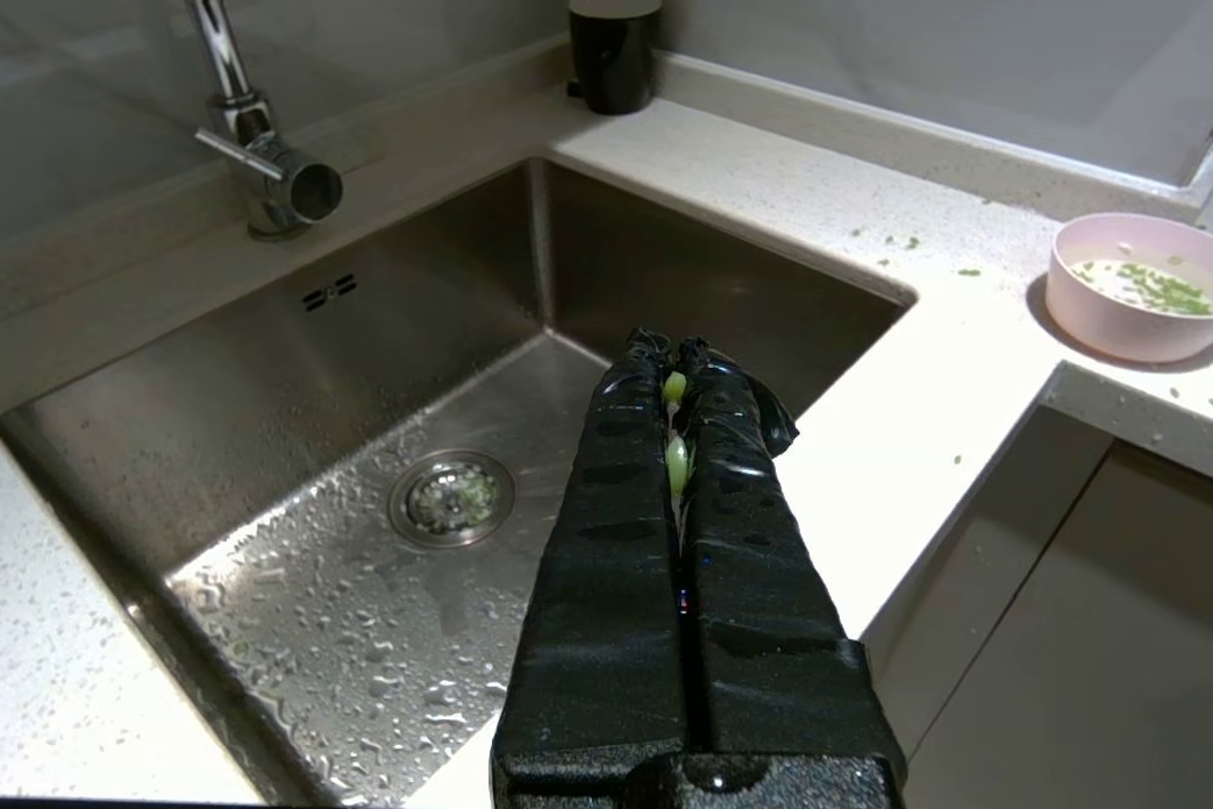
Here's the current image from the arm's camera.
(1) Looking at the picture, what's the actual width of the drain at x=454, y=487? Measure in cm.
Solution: About 11.5 centimetres
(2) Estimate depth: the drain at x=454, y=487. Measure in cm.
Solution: About 72.1 centimetres
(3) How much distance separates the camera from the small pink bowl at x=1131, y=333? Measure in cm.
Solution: About 46.4 centimetres
